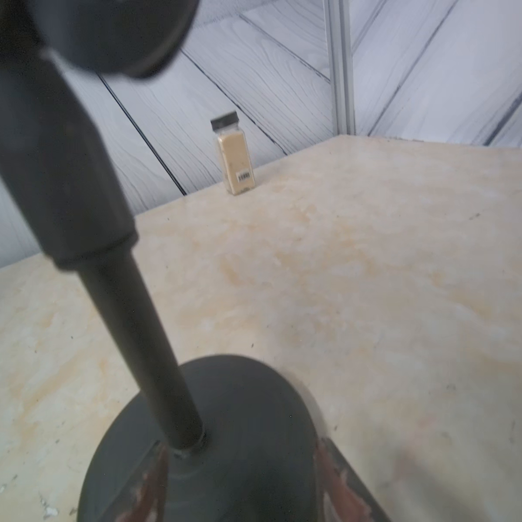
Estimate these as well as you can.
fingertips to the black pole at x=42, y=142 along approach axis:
0.5 cm.
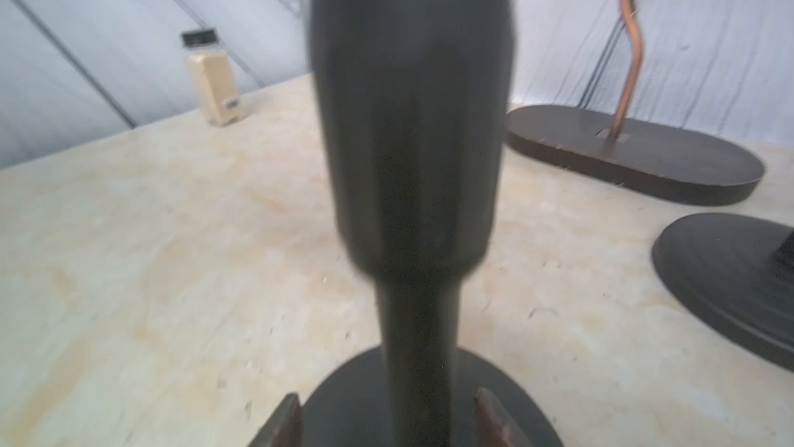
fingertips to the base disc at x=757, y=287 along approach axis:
7.8 cm.
